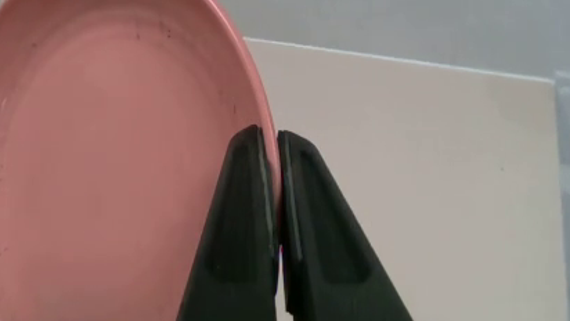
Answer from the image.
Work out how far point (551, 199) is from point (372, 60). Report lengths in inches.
About 13.2 inches, straight-line.
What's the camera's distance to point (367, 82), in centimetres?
Maybe 69.1 centimetres.
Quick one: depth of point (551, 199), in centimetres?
50.3 centimetres, roughly.
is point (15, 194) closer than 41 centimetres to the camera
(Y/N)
Y
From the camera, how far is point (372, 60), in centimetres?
It's 73.4 centimetres away.
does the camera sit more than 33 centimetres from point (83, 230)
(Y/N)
N
